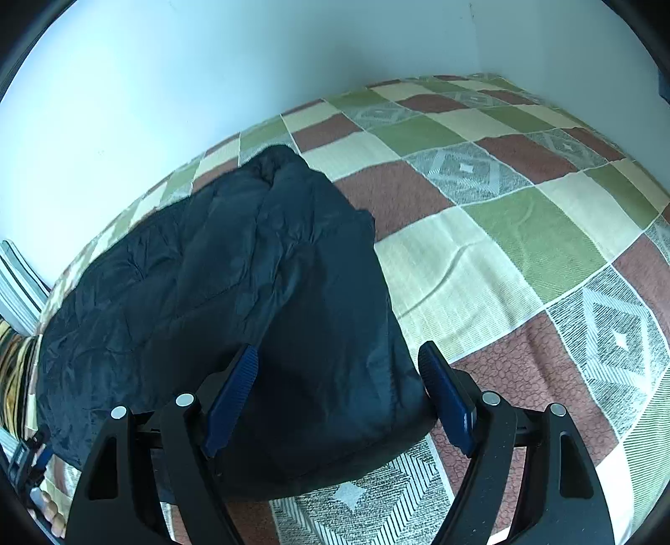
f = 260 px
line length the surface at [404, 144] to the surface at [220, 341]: 28.3 cm
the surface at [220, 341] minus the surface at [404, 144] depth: -13.2 cm
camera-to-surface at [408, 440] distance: 9.9 cm
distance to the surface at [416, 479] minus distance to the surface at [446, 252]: -7.8 cm
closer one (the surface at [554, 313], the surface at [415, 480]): The surface at [415, 480]
